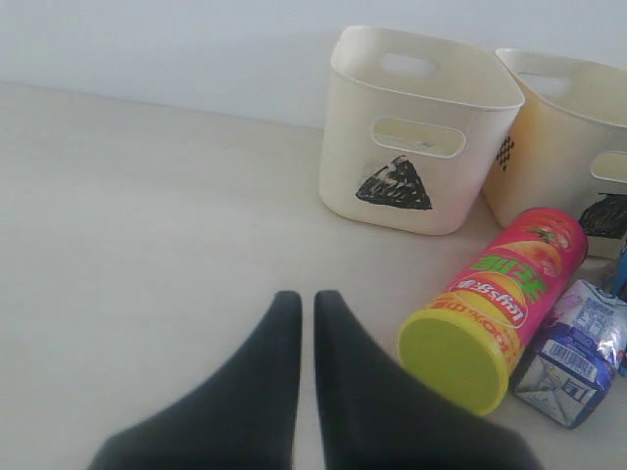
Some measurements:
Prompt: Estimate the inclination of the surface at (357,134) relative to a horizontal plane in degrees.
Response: approximately 84°

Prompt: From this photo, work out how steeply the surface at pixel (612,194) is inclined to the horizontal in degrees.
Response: approximately 84°

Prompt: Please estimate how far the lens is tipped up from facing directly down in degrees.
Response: approximately 54°

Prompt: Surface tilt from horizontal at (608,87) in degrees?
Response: approximately 88°

